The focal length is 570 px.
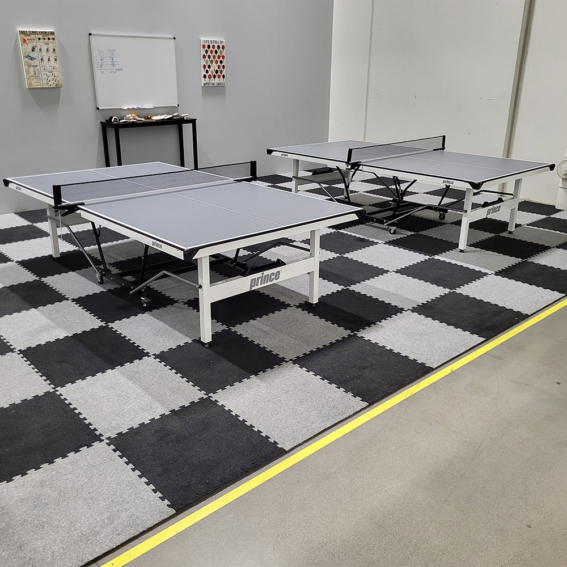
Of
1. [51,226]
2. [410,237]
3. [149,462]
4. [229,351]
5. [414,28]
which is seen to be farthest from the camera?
[414,28]

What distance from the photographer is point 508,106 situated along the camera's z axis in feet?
24.7

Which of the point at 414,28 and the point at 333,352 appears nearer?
the point at 333,352

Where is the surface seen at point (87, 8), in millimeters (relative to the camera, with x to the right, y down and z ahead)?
(-2339, -3280, 6758)

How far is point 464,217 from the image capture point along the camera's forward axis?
559 cm

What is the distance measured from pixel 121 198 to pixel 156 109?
3721 mm

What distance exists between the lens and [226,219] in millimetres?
3748

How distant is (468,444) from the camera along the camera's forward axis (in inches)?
112

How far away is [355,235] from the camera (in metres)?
6.21

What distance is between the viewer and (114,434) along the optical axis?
2.87 m

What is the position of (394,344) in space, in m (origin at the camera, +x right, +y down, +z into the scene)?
(0.75, 0.41, 3.81)

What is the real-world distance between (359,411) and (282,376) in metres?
0.55

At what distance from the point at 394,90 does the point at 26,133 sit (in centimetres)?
544

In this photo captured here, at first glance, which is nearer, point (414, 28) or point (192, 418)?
point (192, 418)

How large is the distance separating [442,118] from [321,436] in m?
6.75

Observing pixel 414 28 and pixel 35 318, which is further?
pixel 414 28

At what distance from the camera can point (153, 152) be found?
7766 millimetres

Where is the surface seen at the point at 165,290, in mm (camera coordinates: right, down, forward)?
(-967, 58, 4652)

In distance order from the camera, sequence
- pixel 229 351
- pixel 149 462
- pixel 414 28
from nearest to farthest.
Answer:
1. pixel 149 462
2. pixel 229 351
3. pixel 414 28

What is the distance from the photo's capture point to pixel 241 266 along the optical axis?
4.69 metres

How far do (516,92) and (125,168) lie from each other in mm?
5211

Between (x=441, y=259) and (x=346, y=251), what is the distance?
924 mm

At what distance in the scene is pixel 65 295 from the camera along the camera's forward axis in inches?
179
